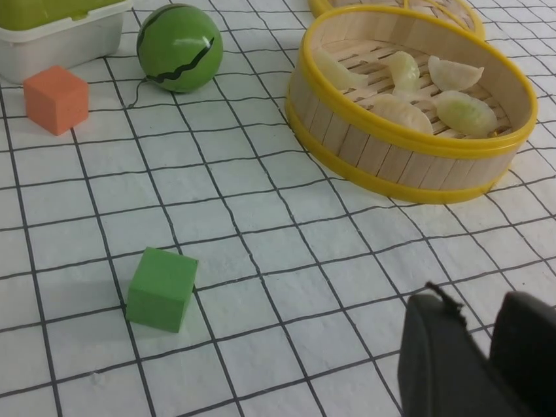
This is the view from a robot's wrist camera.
Q1. What's the distance from my viewpoint to the green cube? Tell me briefly.
A1. 14.2 inches or so.

Q2. Estimate the green cube's real width, not how big it looks in the image. Tell me briefly.
A2. My estimate is 1.4 inches.

